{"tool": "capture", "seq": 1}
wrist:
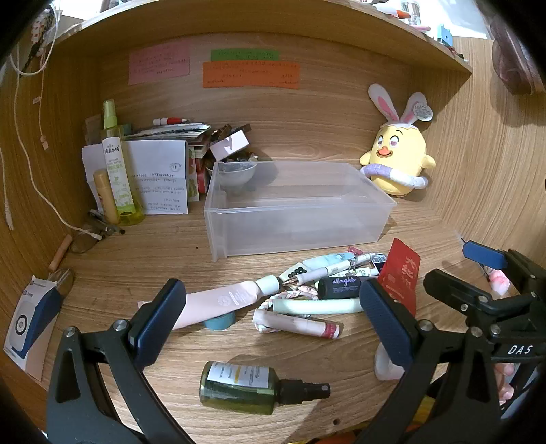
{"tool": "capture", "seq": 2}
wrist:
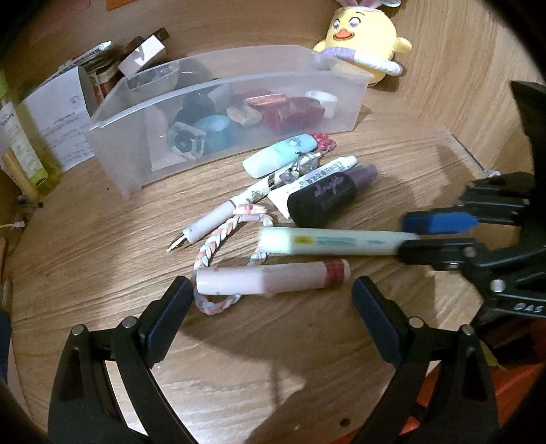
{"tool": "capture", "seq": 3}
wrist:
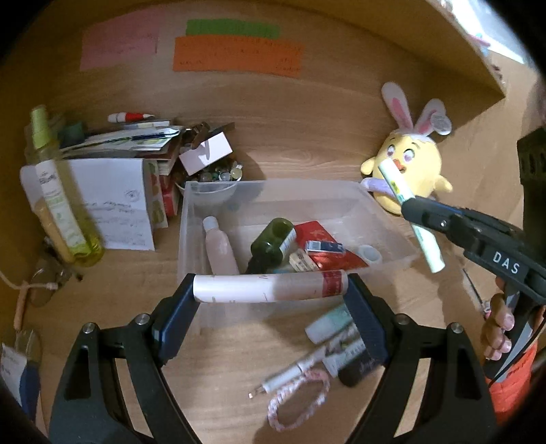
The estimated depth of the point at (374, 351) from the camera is 6.5 cm.
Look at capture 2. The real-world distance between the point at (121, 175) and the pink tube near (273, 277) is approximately 14.7 cm.
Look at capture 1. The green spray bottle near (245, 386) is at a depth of 10.0 cm.
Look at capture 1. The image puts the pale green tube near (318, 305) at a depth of 19.6 cm.
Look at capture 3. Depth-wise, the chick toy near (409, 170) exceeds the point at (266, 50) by 7.0 cm.
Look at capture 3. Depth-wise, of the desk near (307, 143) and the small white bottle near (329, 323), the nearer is the small white bottle.
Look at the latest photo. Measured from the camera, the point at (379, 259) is 26.1 cm away.
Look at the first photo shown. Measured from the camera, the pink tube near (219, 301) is 18.7 cm away.
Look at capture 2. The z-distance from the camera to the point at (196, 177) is 17.1 cm.
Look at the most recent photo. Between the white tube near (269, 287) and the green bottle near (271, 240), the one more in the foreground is the white tube.
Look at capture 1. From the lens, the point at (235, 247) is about 26.3 cm away.
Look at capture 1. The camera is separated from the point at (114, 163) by 25.0 cm.
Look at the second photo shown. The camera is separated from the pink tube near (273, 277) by 10.5 cm.
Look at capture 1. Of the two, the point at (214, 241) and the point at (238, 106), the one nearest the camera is the point at (214, 241).
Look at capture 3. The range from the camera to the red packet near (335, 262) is 24.9 cm.
